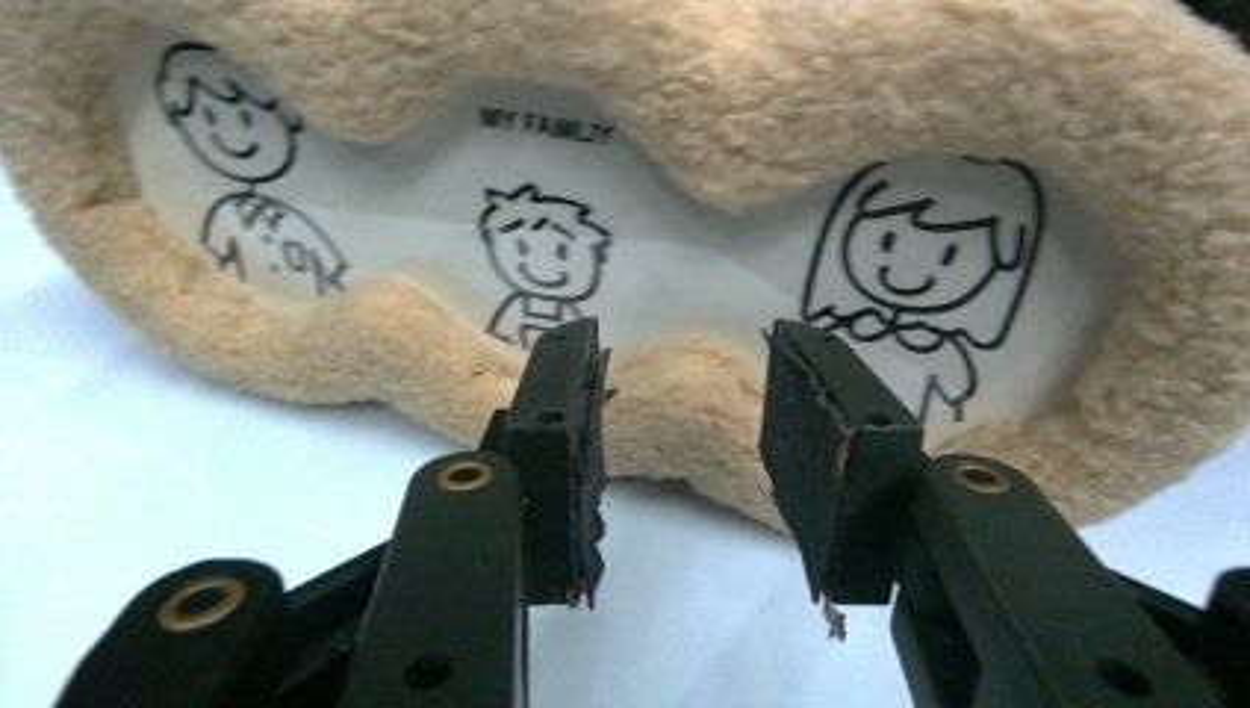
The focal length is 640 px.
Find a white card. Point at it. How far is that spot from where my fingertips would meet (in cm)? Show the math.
Where the fingertips would meet: at (682, 365), depth ≈ 11.2 cm
White card: at (546, 222), depth ≈ 15.1 cm
Ahead = object depth - fingertip depth = 15.1 - 11.2 = 3.9 cm
Right of the fingertips ≈ -2.8 cm
Down from the fingertips ≈ -3.3 cm
Total distance = sqrt(ahead^2 + right^2 + down^2) = sqrt(3.9^2 + (-2.8)^2 + (-3.3)^2) = 5.8 cm
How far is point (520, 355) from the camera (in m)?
0.172
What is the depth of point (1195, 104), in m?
0.093
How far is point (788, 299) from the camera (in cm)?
14.6
